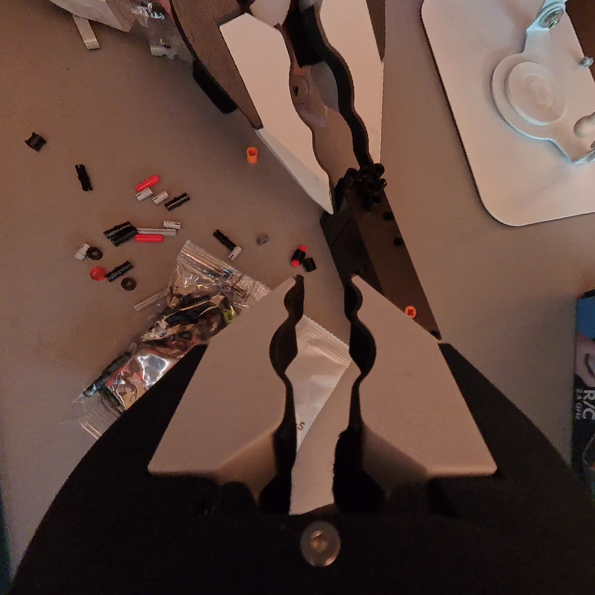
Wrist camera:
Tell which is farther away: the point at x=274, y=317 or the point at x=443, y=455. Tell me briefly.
Looks like the point at x=274, y=317.
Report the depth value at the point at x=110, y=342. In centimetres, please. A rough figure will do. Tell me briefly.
Maybe 21 cm.
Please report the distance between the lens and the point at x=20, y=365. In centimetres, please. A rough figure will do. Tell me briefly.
20 cm, roughly.
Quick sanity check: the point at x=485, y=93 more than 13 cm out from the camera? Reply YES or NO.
YES
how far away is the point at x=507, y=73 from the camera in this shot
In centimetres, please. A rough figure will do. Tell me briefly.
29 cm.
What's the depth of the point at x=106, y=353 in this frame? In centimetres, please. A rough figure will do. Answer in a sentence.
It's 21 cm away.
